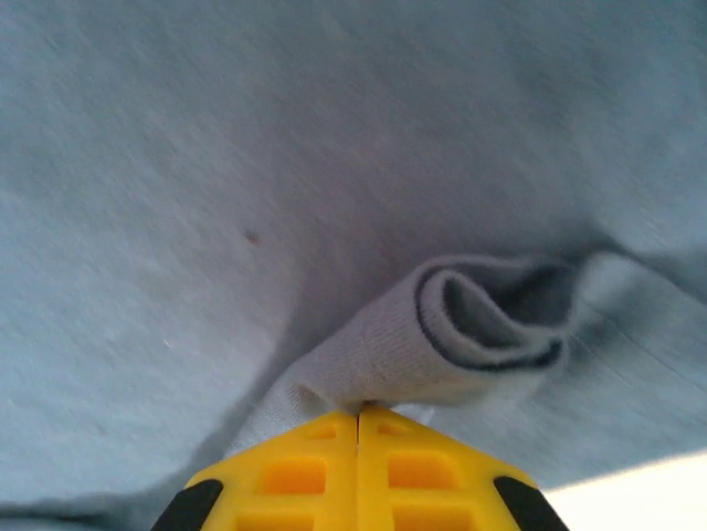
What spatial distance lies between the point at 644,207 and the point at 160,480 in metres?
0.17

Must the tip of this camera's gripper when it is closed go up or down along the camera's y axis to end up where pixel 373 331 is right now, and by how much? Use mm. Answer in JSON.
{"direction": "up", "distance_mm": 23}

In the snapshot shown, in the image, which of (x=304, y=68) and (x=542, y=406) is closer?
(x=304, y=68)

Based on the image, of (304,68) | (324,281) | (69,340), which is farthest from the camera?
(69,340)

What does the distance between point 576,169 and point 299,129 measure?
0.05 meters

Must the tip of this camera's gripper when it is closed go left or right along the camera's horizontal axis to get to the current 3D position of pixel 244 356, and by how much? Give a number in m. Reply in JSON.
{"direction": "left", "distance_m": 0.029}

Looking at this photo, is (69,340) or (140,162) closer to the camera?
(140,162)

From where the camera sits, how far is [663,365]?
0.09 meters

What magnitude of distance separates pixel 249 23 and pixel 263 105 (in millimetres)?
13

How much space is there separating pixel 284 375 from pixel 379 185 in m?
0.05

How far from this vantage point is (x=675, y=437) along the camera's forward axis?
0.339 feet

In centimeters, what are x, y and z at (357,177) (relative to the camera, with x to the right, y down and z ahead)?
(0.2, -1.6, 8.0)

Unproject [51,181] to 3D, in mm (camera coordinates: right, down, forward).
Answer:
(-63, -18, 91)

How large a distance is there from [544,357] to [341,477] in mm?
47

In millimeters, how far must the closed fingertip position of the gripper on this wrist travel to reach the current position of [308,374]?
16

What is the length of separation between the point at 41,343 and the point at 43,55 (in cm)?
8.3

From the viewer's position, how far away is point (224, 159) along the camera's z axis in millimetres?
82

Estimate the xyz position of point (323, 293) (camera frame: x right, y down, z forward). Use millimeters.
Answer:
(-6, 6, 97)

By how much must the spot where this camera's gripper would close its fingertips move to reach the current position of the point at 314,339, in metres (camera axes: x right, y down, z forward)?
(-0.010, -0.018, 0.013)

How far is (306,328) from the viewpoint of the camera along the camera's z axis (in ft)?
0.34

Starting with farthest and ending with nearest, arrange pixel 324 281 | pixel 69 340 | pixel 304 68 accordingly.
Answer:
pixel 69 340 → pixel 324 281 → pixel 304 68

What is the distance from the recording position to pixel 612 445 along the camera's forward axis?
0.356 ft

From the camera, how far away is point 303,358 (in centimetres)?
10.1

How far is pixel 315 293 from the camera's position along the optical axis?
97mm

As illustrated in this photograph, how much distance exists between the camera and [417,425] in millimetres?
80

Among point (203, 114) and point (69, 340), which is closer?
point (203, 114)

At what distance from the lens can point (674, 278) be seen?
82mm
